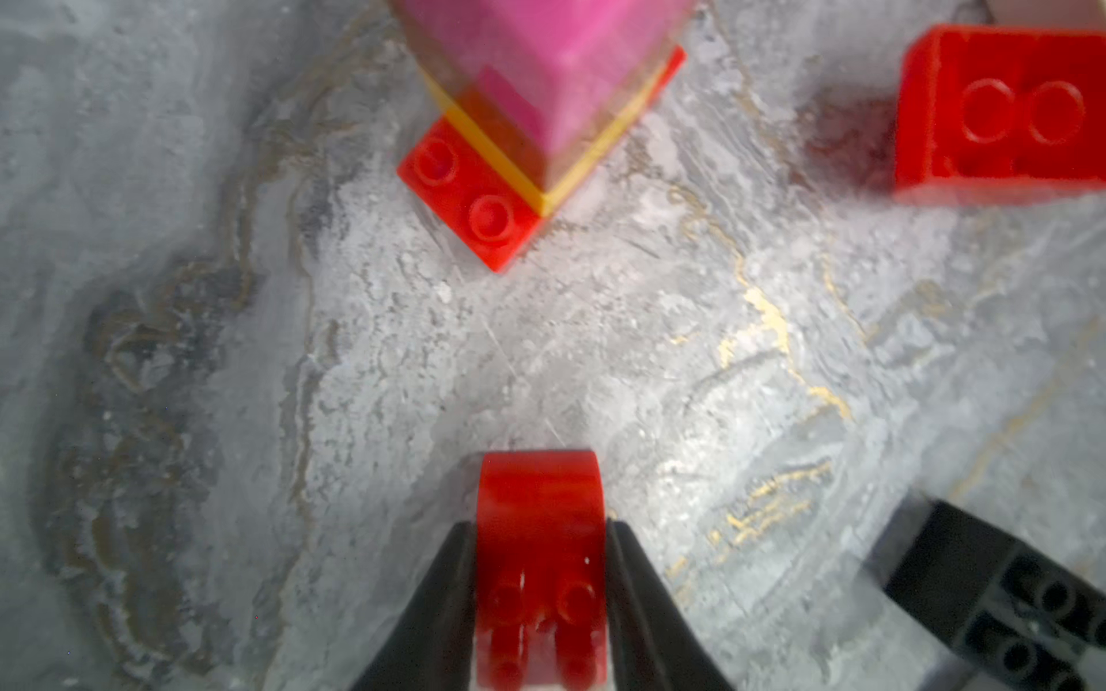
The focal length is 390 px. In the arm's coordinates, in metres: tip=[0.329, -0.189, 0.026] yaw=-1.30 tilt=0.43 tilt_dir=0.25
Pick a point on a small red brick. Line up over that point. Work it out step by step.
Small red brick: at (542, 569)
Where the gripper would land: (544, 546)
Offset right in the picture ≈ 0.000 m
Offset up in the picture ≈ 0.001 m
Picture right, in the arm's axes = (cos(yaw), sin(yaw)) = (cos(-1.30), sin(-1.30)) = (0.267, -0.964)
Picture up, in the arm's axes = (-sin(yaw), cos(yaw)) = (0.964, 0.267)
Move = offset right × picture right + offset up × picture up = 0.000 × (0.267, -0.964) + 0.001 × (0.964, 0.267) = (0.001, 0.000) m
Target = tip + move = (0.329, -0.189) + (0.001, 0.000) = (0.330, -0.189) m
Length of the move = √(0.001² + 0.000²) = 0.001 m
Lined up to begin with (within 0.02 m)? 0.001 < 0.02, so yes
